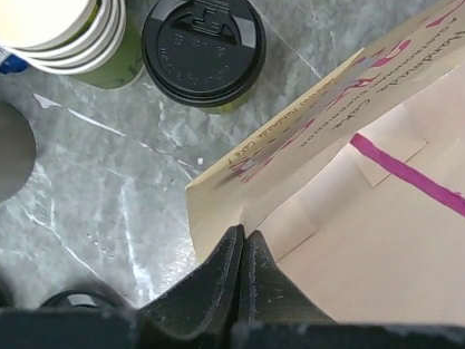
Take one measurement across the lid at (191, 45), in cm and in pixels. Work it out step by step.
Physical size ≈ 8.5 cm
Endpoints: (143, 45), (264, 45)
Size in the image = 264 − 143 = 121 px
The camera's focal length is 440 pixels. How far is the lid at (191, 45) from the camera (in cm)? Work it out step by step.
Depth = focal length × physical size ÷ size in the image = 440 × 8.5 ÷ 121 = 30.9 cm
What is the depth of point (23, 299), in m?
0.415
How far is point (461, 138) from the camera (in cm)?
33.9
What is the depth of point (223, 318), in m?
0.075
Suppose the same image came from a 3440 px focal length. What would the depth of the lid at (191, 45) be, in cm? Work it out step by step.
Depth = focal length × physical size ÷ size in the image = 3440 × 8.5 ÷ 121 = 241.7 cm
